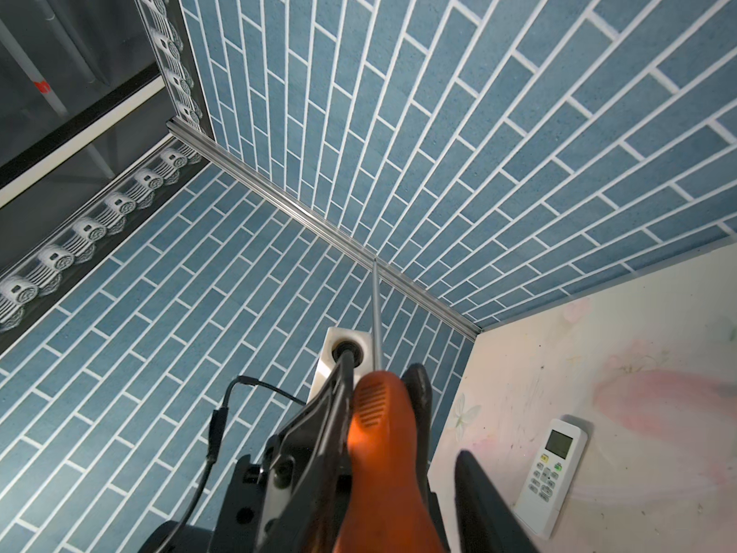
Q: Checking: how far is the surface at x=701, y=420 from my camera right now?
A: Estimated at 27.4 centimetres.
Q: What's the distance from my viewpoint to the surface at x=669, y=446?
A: The depth is 28.7 centimetres.
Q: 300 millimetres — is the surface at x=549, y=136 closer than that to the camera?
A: no
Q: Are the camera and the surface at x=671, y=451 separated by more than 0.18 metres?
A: yes
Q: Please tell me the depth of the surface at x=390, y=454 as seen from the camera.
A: Its depth is about 8.7 centimetres.
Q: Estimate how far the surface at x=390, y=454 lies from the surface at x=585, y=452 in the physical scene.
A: It's about 41.6 centimetres.
